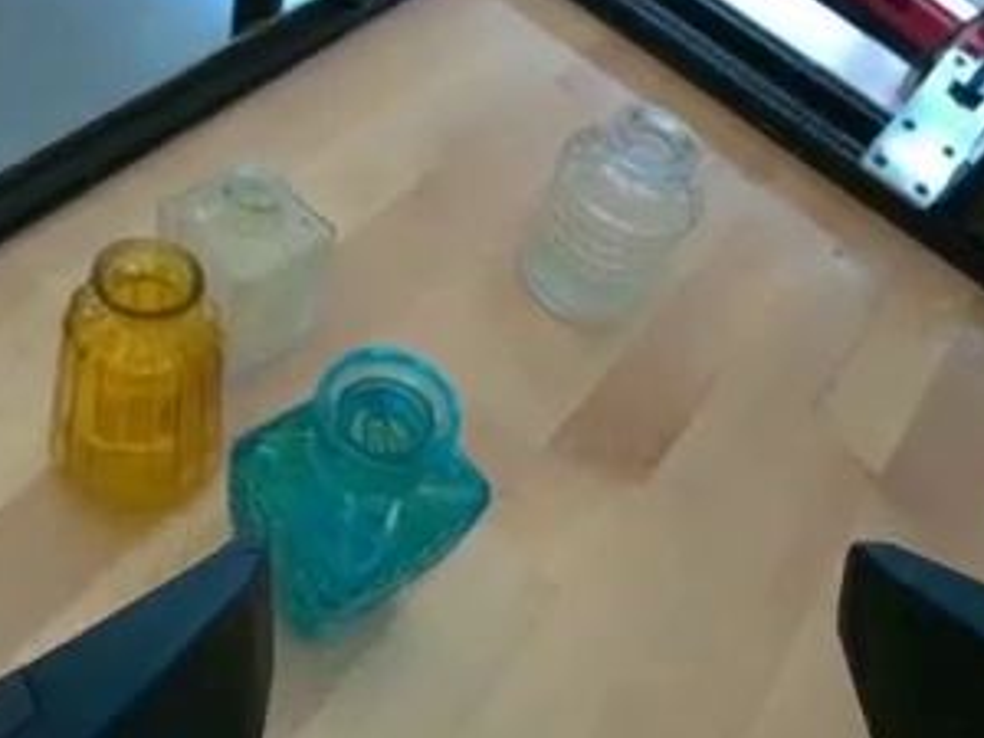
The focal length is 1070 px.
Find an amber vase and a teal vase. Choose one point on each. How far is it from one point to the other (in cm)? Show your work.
Amber vase: at (139, 372), depth ≈ 36.2 cm
Teal vase: at (359, 487), depth ≈ 33.8 cm
Gap in the image plane ≈ 8.6 cm
Depth gap = 36.2 − 33.8 = 2.4 cm
Total distance = √(gap in the image plane² + depth gap²) = √(8.6² + 2.4²) = 8.9 cm
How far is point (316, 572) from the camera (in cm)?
34.6
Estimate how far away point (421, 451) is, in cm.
33.3
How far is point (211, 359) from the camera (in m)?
0.381
